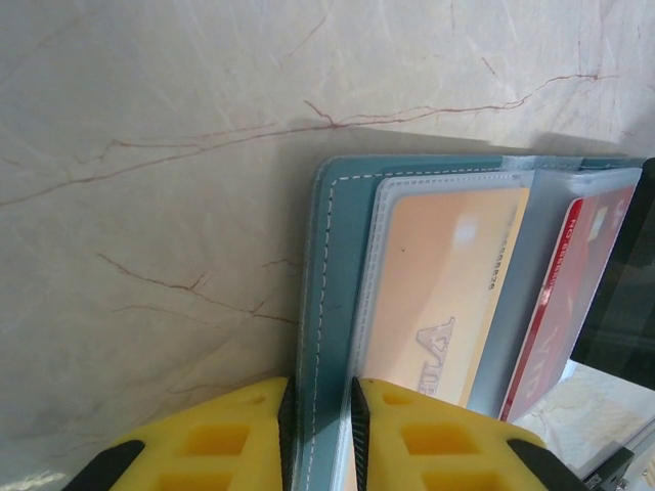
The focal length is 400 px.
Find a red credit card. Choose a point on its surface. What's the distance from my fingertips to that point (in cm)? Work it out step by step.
Where the fingertips would meet: at (325, 398), depth ≈ 9.3 cm
Red credit card: at (595, 217), depth ≈ 12.4 cm
Ahead = object depth − fingertip depth = 12.4 − 9.3 = 3.1 cm
Right of the fingertips ≈ 8.5 cm
Down from the fingertips ≈ -4.4 cm
Total distance = √(ahead² + right² + down²) = √(3.1² + 8.5² + (-4.4)²) = 10.1 cm
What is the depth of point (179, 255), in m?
0.068
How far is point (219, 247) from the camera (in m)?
0.072
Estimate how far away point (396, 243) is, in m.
0.082
